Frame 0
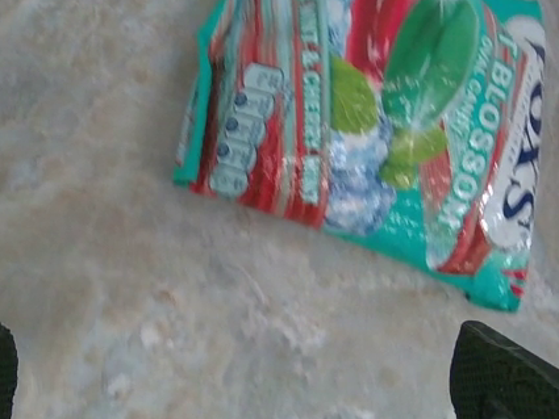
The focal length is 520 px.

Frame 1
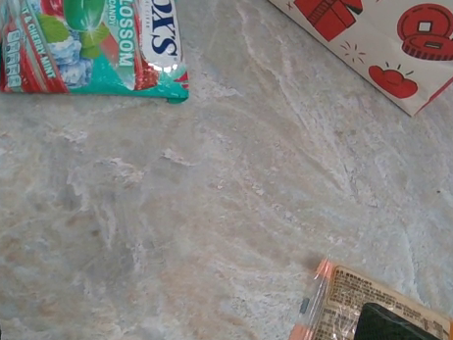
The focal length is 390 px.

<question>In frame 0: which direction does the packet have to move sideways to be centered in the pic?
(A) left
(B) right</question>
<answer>(A)</answer>
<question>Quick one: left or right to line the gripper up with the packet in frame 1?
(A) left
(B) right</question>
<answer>(A)</answer>
